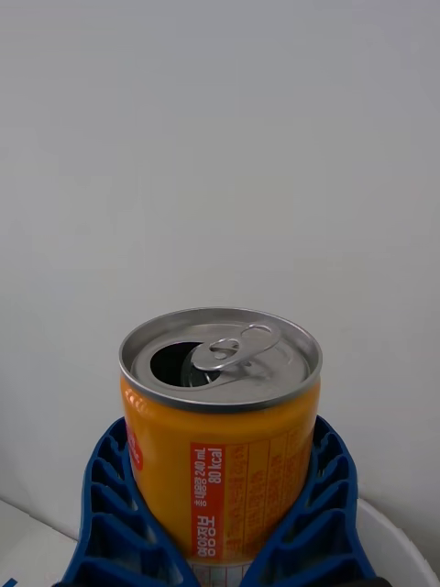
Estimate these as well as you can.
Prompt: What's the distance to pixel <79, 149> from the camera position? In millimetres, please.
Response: 290 millimetres

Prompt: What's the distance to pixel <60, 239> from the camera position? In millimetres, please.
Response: 340 millimetres

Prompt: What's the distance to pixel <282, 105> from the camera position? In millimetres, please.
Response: 202 millimetres

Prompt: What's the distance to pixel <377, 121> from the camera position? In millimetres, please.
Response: 181 millimetres

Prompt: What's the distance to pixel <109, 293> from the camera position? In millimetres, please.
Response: 329 millimetres

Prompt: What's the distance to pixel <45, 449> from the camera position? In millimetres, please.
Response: 516 millimetres

